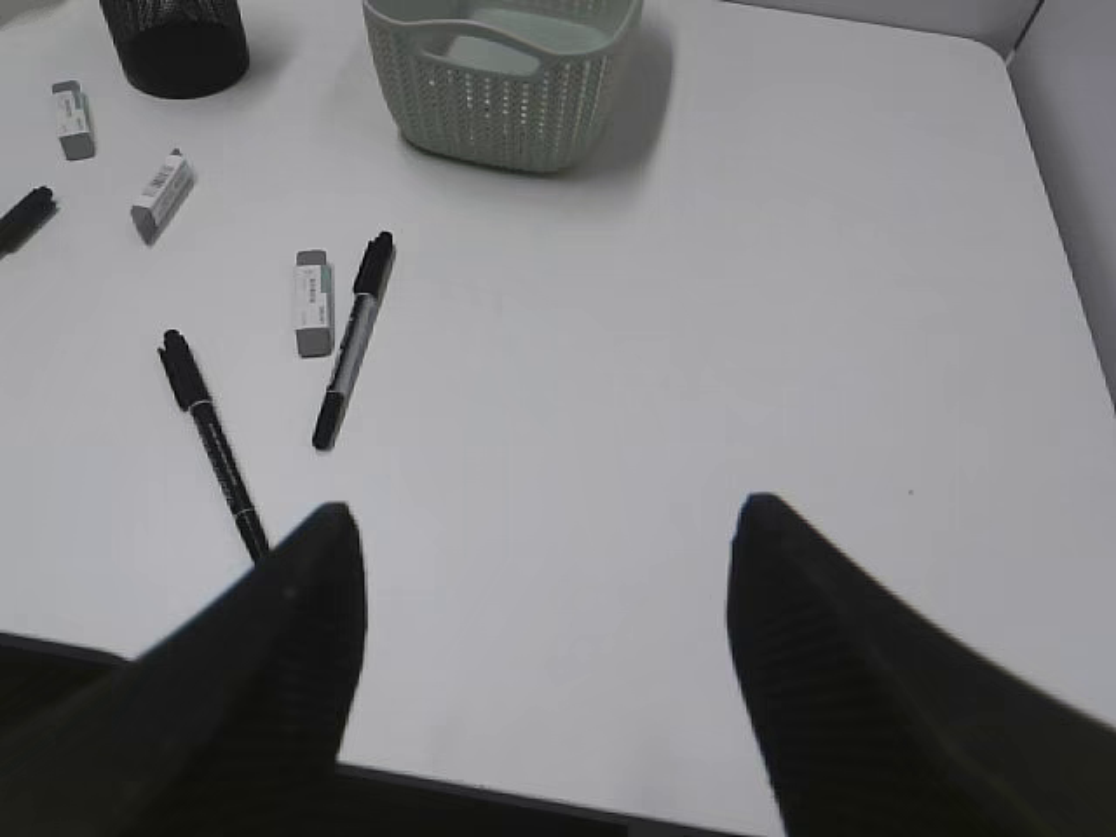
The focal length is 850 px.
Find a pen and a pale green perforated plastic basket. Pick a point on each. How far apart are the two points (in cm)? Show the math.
Pen: pixel (381, 251), depth: about 45.6 cm
Pale green perforated plastic basket: pixel (494, 82), depth: about 45.7 cm
Difference across the image: about 10.8 cm
Depth difference = 45.7 - 45.6 = 0.1 cm
Distance = sqrt(difference across the image^2 + depth difference^2) = sqrt(10.8^2 + 0.1^2) = 10.8 cm
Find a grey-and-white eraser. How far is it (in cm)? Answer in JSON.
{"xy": [311, 269], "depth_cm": 44.1}
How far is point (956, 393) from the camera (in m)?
0.437
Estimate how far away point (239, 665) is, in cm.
7.9
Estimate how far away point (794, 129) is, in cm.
56.6
